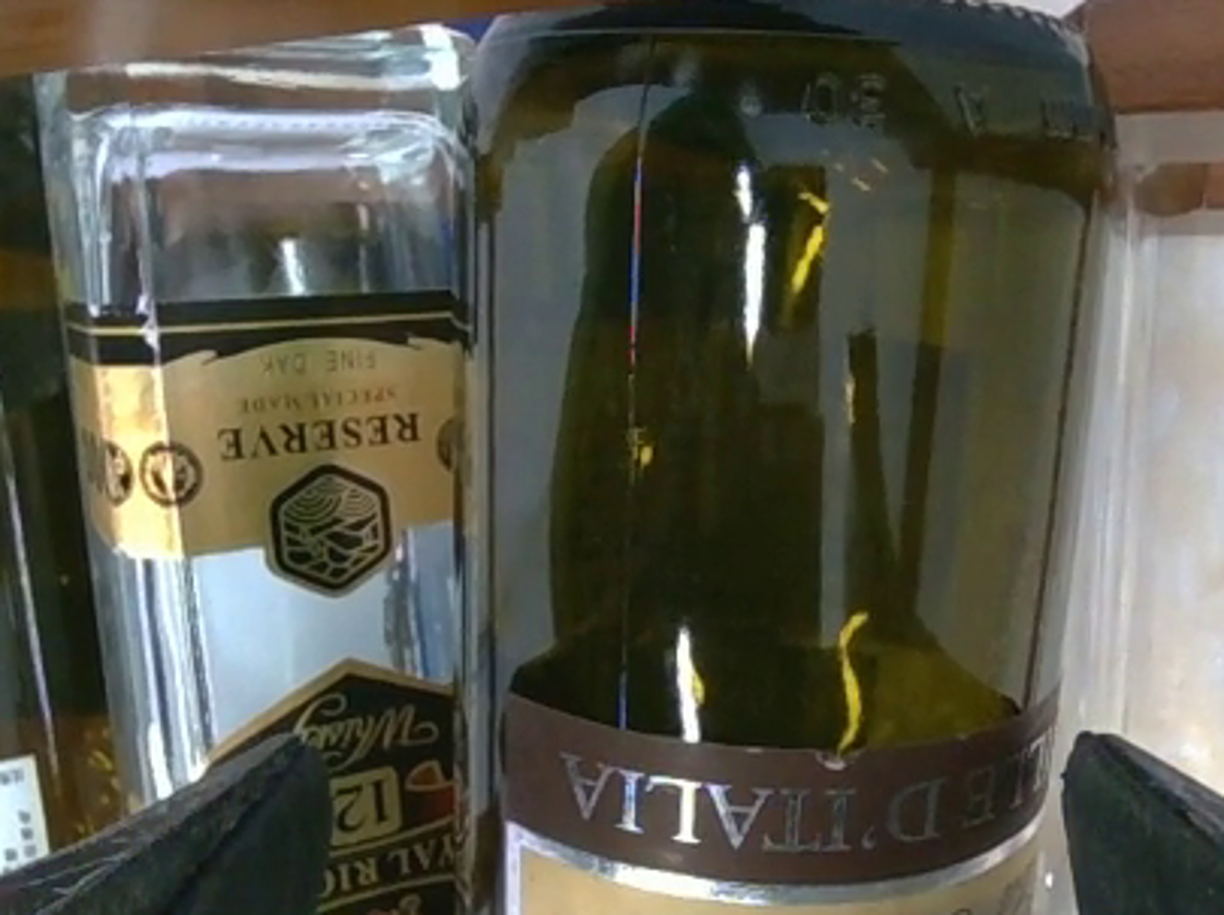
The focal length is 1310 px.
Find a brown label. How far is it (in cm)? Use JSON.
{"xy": [264, 409], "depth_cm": 19.0}
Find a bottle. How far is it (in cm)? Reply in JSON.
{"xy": [790, 167], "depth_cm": 11.9}
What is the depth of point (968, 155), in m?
0.123
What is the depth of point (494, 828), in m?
0.145
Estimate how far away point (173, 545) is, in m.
0.190
